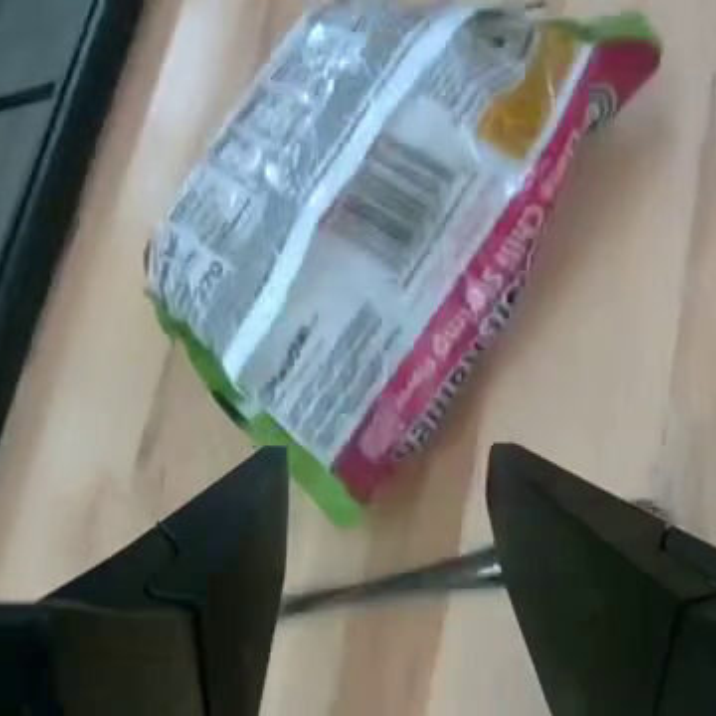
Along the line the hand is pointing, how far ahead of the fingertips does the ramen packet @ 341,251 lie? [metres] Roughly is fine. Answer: 0.07 m ahead.
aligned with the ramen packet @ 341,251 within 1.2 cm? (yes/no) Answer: No.
